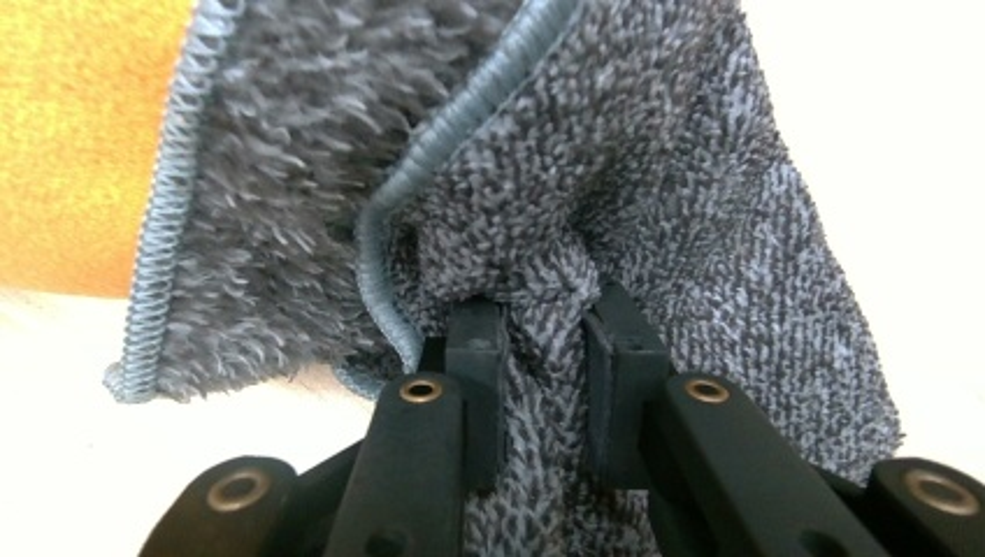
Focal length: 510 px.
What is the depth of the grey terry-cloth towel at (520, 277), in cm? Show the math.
Real size ≈ 12.7 cm
Edge pixels: (135, 277), (842, 277)
Size in the image = 842 − 135 = 707 px
Depth = focal length × real size ÷ size in the image = 510 × 12.7 ÷ 707 = 9.2 cm
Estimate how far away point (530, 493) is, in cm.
7.8
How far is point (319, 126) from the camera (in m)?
0.065
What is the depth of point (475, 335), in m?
0.077
